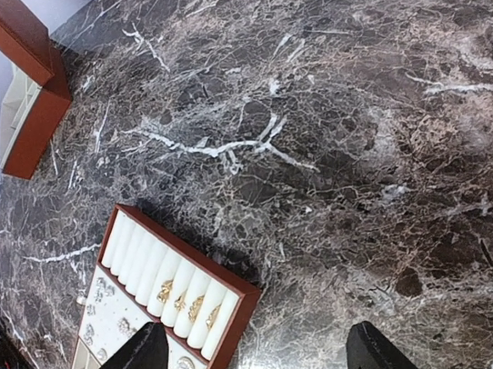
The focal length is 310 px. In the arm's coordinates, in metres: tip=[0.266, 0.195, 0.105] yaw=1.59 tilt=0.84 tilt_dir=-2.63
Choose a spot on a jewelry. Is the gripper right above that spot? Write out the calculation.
Jewelry: at (195, 308)
Spot straight below the gripper: (333, 303)
Offset right in the picture ≈ -0.088 m
Offset up in the picture ≈ -0.006 m
Picture right, in the arm's axes = (cos(yaw), sin(yaw)) = (cos(1.59), sin(1.59)) = (-0.019, 1.000)
Picture up, in the arm's axes = (-sin(yaw), cos(yaw)) = (-1.000, -0.019)
Move = offset right × picture right + offset up × picture up = -0.088 × (-0.019, 1.000) + (-0.006) × (-1.000, -0.019) = (0.008, -0.088) m
Goal = tip + move = (0.266, 0.195) + (0.008, -0.088) = (0.274, 0.107) m
Length of the move = √(0.008² + (-0.088)²) = 0.088 m
Lined up (within 0.02 m)? 0.088 ≥ 0.02, so no
